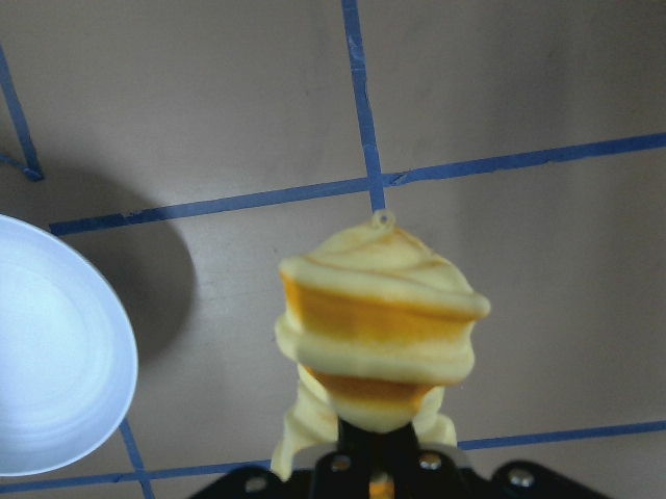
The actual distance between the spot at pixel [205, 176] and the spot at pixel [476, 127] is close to 19 cm.
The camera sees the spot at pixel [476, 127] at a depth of 33 cm.
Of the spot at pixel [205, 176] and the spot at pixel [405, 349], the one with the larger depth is the spot at pixel [205, 176].
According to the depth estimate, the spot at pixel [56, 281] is 38 cm from the camera.
